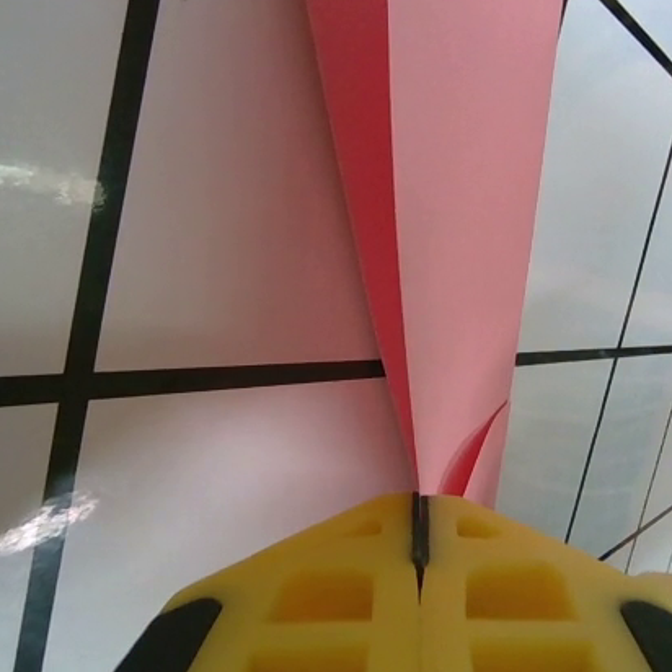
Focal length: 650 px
- forward end effector travel left to the pink-red paper at 434,18 (cm): 6.0
- hand-cam up/down offset from the gripper's centerline to the pink-red paper at 434,18 (cm; positive means up): +6.5
